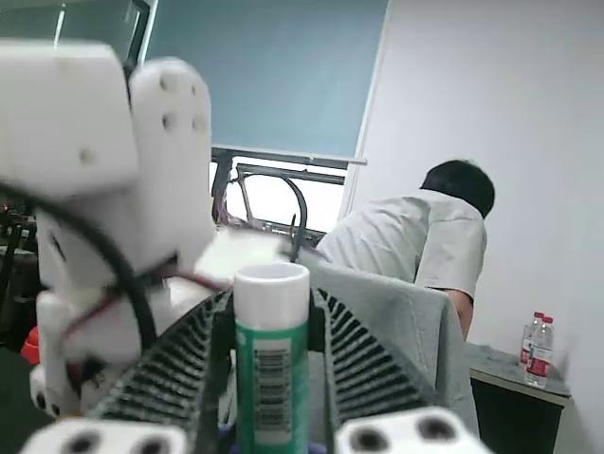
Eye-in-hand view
* **front-most of the spot at pixel (375, 41), the glue stick at (272, 369):** glue stick at (272, 369)
* **the spot at pixel (432, 146) distance from lens (feet):** 7
* **the spot at pixel (342, 44) compared to the spot at pixel (190, 396), nearer:** spot at pixel (190, 396)
* **the spot at pixel (100, 116)/the spot at pixel (276, 41) closer to camera:** spot at pixel (100, 116)
* **camera range to the spot at pixel (528, 411) (feet):** 5
* **3D distance between the spot at pixel (432, 146) and the spot at pixel (190, 396) (feet):** 7
* **distance the glue stick at (272, 369) to the spot at pixel (342, 44) (feet):** 9
